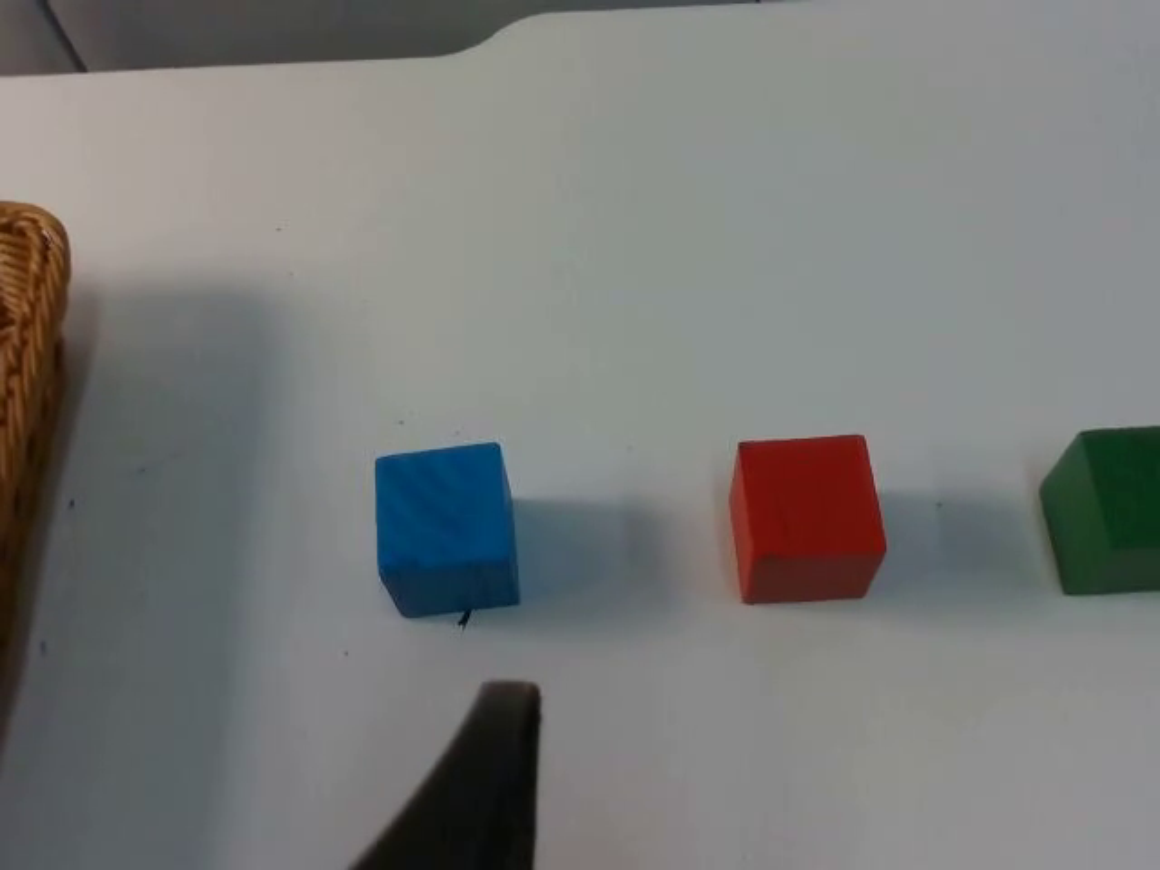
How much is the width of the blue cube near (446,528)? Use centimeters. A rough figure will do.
5 centimeters
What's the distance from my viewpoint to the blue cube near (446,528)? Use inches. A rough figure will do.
16 inches
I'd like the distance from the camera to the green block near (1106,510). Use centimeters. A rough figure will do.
39 centimeters
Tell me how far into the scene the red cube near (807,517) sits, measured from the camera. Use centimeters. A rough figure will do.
40 centimeters
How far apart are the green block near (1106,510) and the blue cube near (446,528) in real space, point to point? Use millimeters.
234 millimeters
